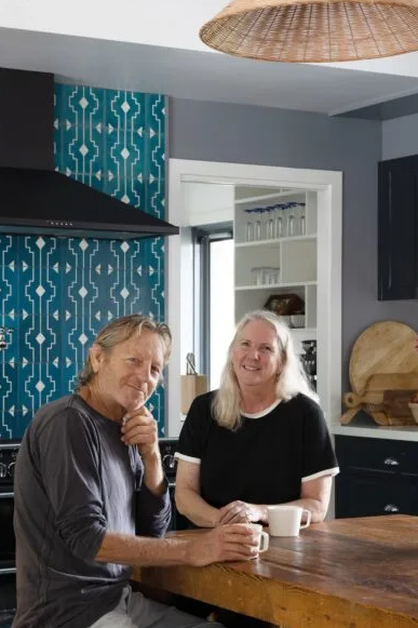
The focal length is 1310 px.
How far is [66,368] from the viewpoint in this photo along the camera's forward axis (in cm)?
602

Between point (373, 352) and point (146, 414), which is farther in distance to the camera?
point (373, 352)

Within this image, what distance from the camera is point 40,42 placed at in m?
5.25

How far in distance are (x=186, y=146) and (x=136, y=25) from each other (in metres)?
1.16

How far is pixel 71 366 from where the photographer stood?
6.04 metres

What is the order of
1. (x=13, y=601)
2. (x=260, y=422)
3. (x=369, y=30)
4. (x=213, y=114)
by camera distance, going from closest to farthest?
(x=369, y=30)
(x=260, y=422)
(x=13, y=601)
(x=213, y=114)

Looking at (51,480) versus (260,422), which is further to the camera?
(260,422)

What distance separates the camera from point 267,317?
387 cm

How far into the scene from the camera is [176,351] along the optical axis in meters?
6.33

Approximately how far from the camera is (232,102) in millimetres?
6501

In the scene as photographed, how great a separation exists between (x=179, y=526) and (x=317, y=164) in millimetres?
2126

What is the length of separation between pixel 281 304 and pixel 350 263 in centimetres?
105

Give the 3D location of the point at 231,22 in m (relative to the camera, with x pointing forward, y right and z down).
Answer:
(2.89, 0.05, -0.63)

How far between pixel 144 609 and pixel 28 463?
1.63 ft

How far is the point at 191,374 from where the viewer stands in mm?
7364

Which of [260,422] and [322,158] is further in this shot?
[322,158]

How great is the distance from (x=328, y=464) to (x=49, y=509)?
38.5 inches

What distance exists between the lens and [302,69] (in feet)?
19.0

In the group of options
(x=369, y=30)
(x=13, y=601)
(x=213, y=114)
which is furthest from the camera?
(x=213, y=114)

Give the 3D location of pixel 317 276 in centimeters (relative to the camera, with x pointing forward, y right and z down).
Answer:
(733, 60, -21)

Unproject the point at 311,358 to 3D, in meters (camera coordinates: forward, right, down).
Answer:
(7.31, 0.57, 0.25)

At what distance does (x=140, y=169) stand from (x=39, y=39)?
46.9 inches

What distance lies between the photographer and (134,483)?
137 inches
